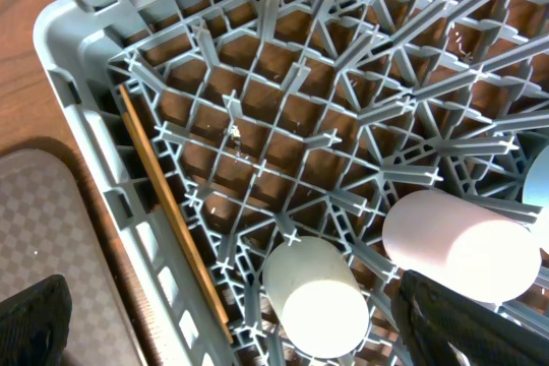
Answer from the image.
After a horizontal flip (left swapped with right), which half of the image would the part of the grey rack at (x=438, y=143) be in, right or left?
left
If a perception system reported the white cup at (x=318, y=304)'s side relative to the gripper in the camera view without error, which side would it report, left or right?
right
